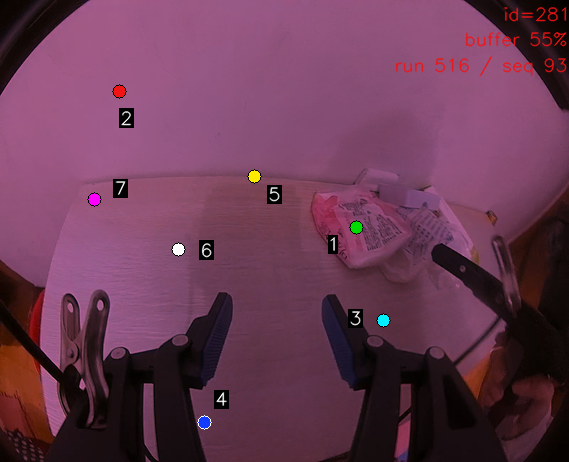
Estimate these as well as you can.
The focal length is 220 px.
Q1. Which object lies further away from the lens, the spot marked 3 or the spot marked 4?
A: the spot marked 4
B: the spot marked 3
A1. B: the spot marked 3

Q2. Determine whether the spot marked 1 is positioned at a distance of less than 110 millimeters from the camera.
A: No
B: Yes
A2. A: No

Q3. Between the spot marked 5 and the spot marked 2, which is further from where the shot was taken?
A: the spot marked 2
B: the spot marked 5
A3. B: the spot marked 5

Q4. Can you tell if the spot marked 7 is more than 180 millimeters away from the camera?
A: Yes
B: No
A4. A: Yes

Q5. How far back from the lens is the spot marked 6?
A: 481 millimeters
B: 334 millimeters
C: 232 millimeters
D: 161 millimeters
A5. C: 232 millimeters

